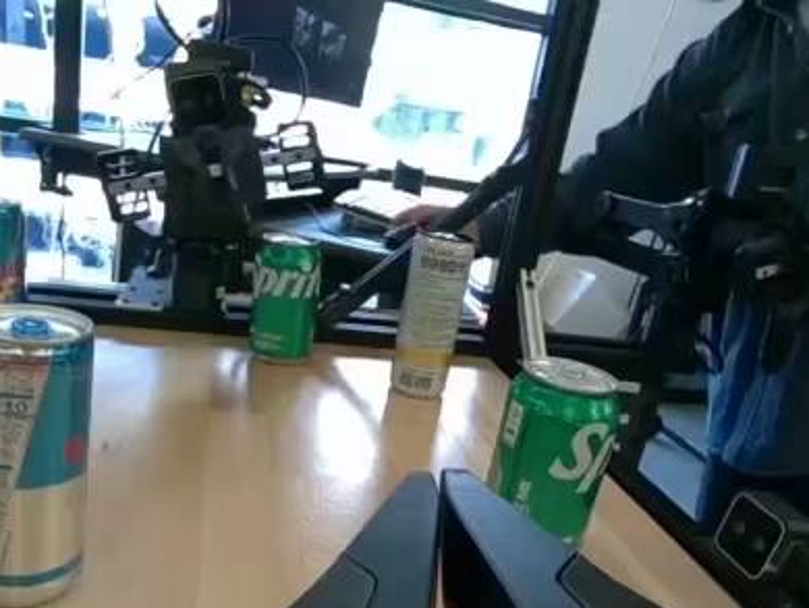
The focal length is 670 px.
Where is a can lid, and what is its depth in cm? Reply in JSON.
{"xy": [559, 372], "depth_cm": 38.4}
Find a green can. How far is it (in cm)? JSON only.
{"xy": [559, 432], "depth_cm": 36.6}
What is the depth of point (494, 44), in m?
3.071
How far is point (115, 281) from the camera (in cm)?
80.4
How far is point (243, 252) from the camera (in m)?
0.722
